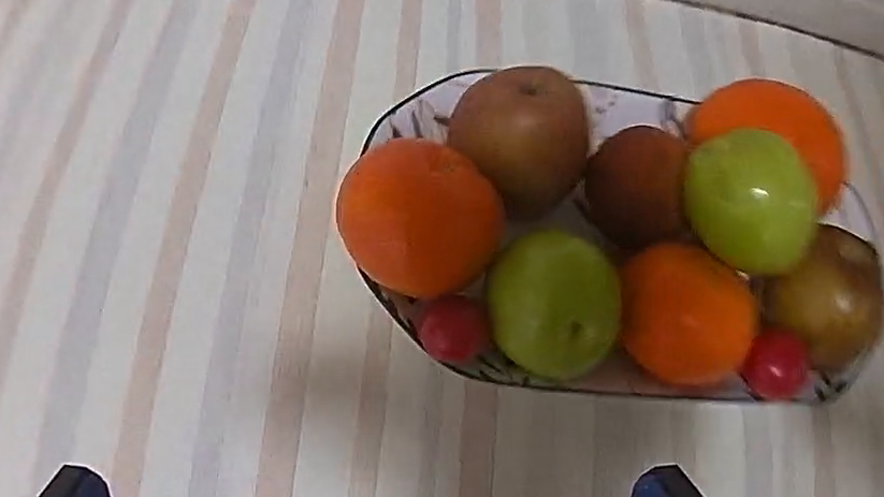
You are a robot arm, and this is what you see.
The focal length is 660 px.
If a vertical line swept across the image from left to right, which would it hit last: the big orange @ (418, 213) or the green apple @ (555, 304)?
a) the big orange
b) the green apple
b
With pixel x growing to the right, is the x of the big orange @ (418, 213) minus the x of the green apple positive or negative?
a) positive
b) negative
b
